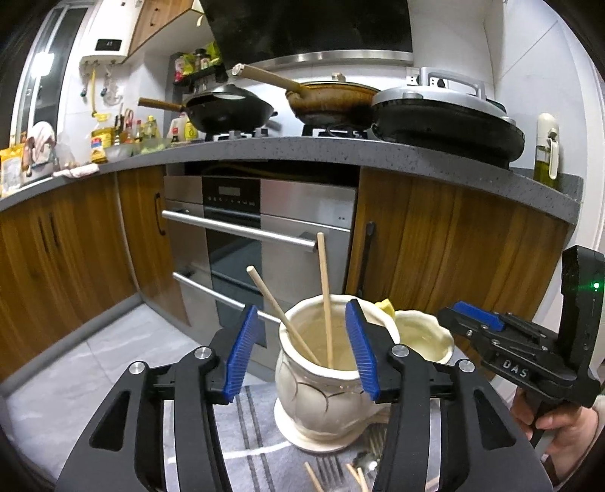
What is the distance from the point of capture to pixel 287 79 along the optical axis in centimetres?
45.7

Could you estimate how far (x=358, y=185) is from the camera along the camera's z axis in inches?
15.53

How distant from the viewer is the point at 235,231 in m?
0.48

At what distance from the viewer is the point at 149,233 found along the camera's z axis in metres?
0.75

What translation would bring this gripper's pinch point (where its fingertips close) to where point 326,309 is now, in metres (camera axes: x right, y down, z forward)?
(0.019, 0.012, 0.048)

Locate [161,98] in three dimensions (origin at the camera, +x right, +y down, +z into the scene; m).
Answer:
(-0.921, -0.985, 1.073)

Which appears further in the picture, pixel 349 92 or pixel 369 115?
pixel 369 115

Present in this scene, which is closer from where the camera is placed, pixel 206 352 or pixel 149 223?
pixel 206 352

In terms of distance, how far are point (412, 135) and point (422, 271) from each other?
9.26 inches

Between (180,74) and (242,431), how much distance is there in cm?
152.9

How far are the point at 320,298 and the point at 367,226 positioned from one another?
0.785ft

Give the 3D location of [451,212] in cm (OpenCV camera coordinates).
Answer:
(24.6, -6.3, 32.5)

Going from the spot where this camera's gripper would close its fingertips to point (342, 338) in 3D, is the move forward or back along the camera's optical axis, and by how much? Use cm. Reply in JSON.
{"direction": "forward", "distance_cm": 5.7}

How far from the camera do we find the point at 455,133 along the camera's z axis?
0.813ft

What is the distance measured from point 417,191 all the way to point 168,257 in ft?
2.57

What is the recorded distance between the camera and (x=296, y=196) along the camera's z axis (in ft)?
1.45

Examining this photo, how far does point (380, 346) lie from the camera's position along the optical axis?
8.8 centimetres

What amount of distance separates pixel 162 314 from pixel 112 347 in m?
0.33

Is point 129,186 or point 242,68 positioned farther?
point 129,186

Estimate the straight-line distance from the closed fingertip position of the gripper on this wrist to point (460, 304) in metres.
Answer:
0.18

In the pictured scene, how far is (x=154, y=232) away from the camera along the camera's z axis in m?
0.73

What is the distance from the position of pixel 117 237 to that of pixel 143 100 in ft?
2.18

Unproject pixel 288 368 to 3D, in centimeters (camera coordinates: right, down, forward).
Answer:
(-1.0, 8.1, 14.7)

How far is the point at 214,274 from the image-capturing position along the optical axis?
641 mm

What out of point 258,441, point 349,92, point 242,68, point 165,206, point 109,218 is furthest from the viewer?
point 109,218

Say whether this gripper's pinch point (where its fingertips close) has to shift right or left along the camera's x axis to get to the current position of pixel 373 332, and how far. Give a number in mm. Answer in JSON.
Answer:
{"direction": "right", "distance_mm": 32}

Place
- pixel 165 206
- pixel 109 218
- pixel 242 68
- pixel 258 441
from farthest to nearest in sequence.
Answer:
pixel 109 218
pixel 165 206
pixel 242 68
pixel 258 441
